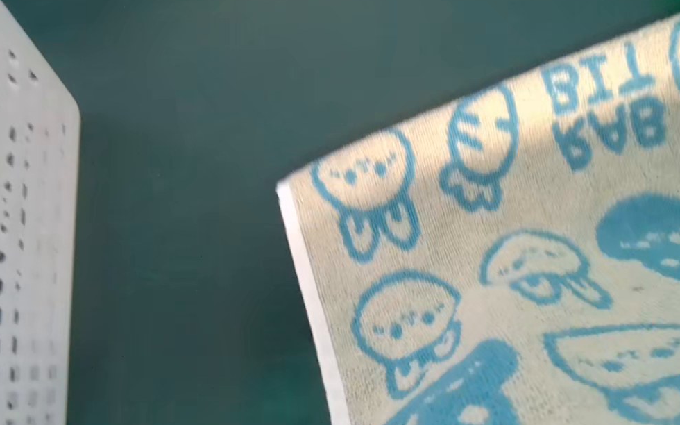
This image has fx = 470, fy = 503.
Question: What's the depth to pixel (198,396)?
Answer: 23.7 centimetres, roughly.

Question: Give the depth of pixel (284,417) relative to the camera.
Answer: It's 22.4 centimetres away.

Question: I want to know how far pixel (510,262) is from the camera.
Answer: Depth: 20.6 centimetres.

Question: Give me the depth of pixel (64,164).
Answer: It's roughly 26.3 centimetres from the lens.

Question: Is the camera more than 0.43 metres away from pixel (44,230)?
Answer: nope

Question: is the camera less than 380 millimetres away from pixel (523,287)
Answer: yep

